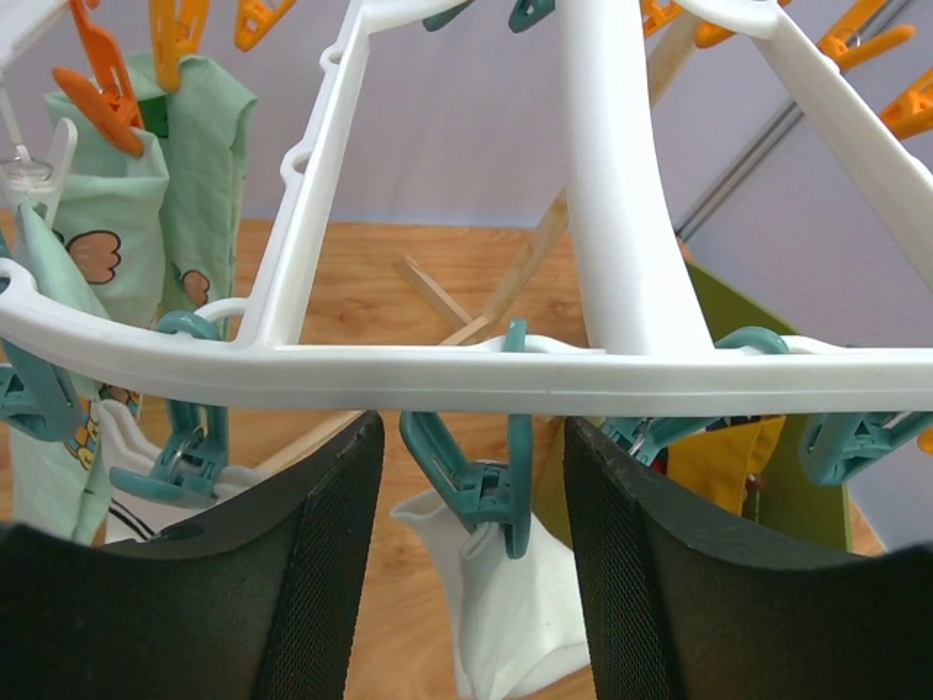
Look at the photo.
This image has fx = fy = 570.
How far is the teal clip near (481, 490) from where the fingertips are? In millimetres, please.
15 mm

